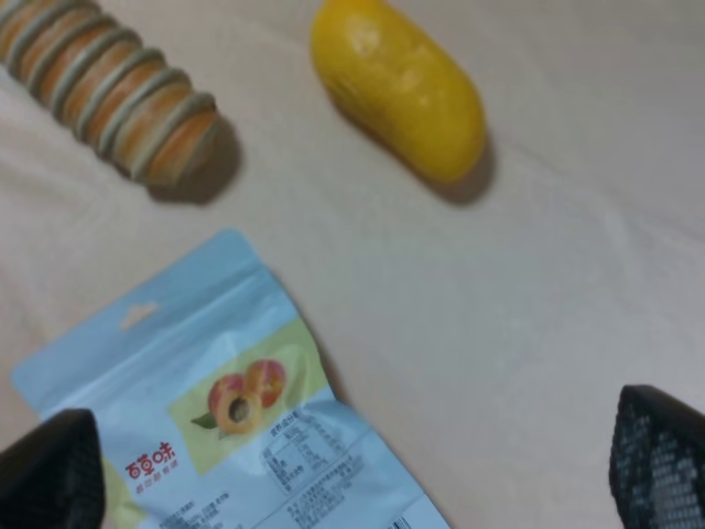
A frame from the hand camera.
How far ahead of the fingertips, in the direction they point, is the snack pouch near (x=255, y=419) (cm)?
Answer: approx. 17.4 cm
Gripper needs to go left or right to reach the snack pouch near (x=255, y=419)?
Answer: left
